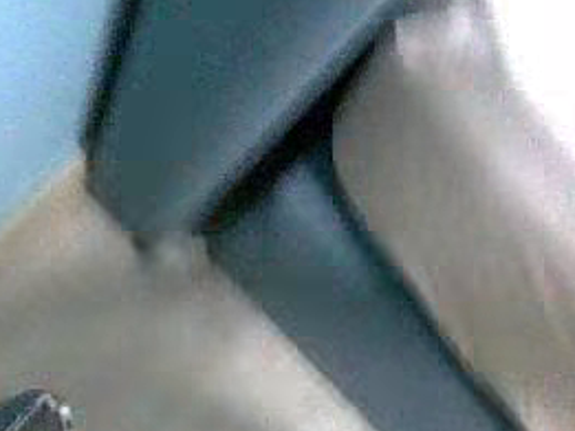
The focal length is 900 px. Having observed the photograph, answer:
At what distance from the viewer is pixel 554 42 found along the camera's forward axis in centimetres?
41.6

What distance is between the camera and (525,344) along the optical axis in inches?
19.67

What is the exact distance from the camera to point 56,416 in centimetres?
10.5

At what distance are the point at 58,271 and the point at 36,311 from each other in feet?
0.116

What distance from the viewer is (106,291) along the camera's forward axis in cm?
69.4

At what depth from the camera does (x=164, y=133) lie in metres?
0.538

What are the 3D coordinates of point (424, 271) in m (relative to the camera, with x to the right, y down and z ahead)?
(0.080, 0.034, 0.532)

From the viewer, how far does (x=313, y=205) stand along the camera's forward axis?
0.567 meters

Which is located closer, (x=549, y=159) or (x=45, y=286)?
(x=549, y=159)

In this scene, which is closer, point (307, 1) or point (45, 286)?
point (307, 1)

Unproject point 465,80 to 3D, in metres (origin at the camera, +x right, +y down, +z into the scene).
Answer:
(0.084, -0.063, 0.437)

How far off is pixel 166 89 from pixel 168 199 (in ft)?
0.415

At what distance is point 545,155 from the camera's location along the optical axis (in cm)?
42.8

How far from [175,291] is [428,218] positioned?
27.3 centimetres

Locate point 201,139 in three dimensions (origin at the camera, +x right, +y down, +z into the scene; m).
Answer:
(-0.049, -0.042, 0.514)

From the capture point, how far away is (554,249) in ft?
1.478

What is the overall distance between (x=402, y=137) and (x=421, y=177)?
0.024 meters

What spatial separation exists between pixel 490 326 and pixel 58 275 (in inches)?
13.36

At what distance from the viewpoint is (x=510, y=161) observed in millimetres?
442

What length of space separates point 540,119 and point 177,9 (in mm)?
178

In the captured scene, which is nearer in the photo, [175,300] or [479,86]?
[479,86]

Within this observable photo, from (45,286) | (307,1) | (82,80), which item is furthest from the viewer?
(45,286)

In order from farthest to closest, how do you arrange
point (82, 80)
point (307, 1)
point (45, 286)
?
1. point (45, 286)
2. point (82, 80)
3. point (307, 1)
